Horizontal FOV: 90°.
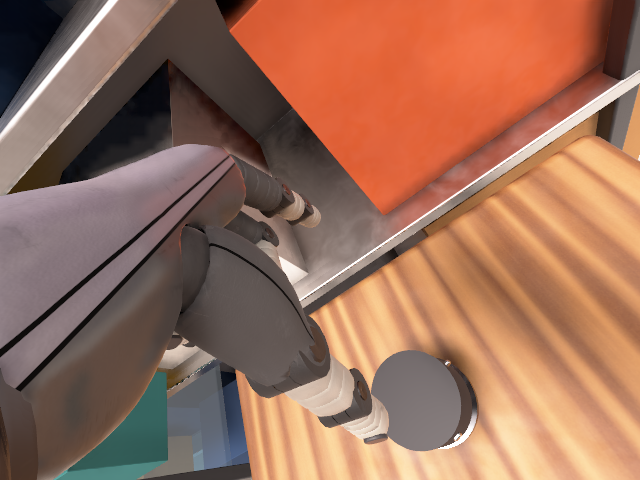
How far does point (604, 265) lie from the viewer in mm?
291

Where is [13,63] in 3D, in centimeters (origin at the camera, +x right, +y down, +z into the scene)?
(-39.9, -23.0, 41.7)

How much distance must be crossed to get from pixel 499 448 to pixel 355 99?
0.39 m

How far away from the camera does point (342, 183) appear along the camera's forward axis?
26.68 inches

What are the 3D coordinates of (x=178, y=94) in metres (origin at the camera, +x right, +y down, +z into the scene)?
(-0.275, -0.283, 0.623)

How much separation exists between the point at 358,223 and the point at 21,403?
0.58m

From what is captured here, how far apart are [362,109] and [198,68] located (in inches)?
21.55

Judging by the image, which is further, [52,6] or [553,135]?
[52,6]

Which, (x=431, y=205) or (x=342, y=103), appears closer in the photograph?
(x=342, y=103)

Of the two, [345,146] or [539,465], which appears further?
[345,146]

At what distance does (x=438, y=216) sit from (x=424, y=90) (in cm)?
21.5

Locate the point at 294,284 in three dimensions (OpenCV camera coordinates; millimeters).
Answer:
(-50, 88, 634)

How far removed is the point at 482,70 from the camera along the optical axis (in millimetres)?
427

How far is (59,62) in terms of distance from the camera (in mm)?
243

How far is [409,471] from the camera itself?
1.005ft

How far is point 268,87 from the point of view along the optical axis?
0.85m

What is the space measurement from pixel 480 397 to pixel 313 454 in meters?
0.19

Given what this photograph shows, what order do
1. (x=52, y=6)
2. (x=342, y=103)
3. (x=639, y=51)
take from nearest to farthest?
1. (x=342, y=103)
2. (x=639, y=51)
3. (x=52, y=6)

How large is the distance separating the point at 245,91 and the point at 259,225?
31.08 inches

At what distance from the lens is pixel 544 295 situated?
30.6cm

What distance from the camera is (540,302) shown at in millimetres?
305

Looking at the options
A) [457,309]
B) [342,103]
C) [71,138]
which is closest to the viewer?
[457,309]

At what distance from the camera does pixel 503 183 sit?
59.6 cm
